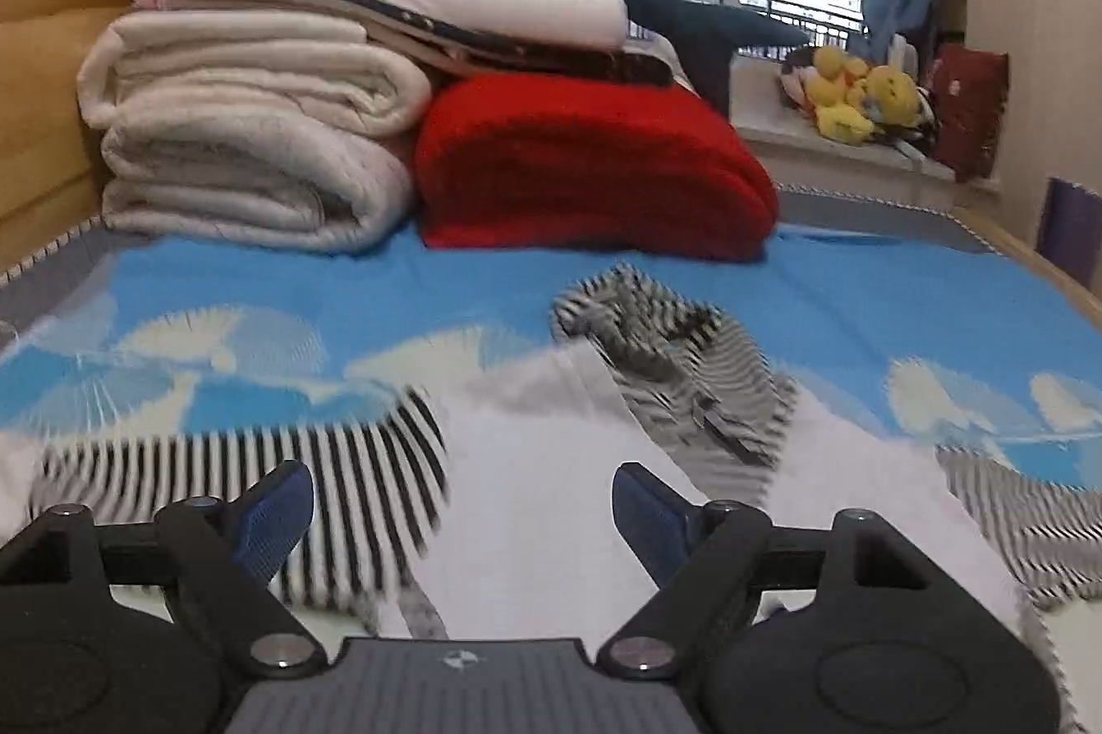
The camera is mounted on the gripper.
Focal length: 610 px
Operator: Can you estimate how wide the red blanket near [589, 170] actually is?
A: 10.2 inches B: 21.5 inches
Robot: A
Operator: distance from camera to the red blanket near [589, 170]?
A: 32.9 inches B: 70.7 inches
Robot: A
